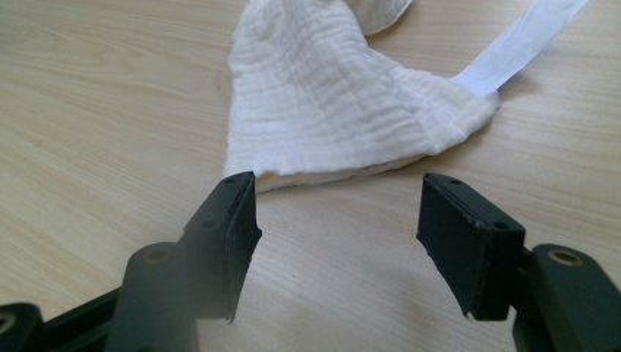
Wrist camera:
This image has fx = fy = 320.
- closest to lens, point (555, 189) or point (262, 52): Point (555, 189).
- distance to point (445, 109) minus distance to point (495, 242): 0.109 meters.
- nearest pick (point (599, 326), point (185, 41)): Point (599, 326).
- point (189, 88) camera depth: 0.234 meters.
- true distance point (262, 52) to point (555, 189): 0.192 meters.
